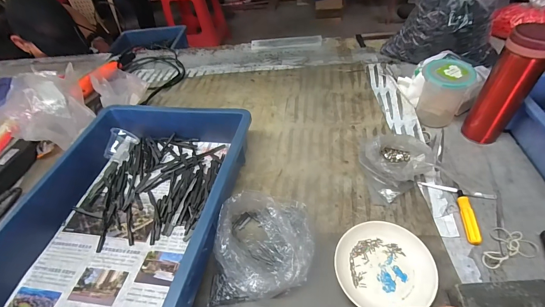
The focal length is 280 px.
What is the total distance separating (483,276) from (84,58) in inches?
41.09

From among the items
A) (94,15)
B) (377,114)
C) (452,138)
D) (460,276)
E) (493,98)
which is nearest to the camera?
(460,276)

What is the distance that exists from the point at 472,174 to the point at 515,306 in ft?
0.687

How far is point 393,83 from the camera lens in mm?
609

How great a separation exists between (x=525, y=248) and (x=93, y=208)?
64.0 centimetres

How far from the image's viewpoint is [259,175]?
19.22 inches

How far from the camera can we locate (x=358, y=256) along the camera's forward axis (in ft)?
1.202

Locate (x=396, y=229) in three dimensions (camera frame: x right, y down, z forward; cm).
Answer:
(17.0, 10.4, 37.4)

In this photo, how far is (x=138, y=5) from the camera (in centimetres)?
192.9

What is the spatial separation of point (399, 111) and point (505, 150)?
189 mm

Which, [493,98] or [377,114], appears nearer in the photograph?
[493,98]

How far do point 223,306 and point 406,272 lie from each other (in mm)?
235

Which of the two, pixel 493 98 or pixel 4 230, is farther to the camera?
pixel 493 98

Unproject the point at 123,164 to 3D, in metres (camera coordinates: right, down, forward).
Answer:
(-0.277, 0.020, 0.525)

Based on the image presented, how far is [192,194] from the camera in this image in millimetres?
443

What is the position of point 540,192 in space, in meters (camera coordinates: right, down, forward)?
(0.409, 0.059, 0.407)

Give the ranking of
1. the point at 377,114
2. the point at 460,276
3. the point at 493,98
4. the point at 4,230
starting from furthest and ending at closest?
1. the point at 377,114
2. the point at 493,98
3. the point at 4,230
4. the point at 460,276

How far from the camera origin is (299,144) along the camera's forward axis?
0.526 meters

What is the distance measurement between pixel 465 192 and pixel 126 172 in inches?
22.31

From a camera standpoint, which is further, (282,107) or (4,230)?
(282,107)

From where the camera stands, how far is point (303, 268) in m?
0.353

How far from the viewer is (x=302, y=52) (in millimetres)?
749

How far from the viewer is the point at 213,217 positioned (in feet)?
1.167
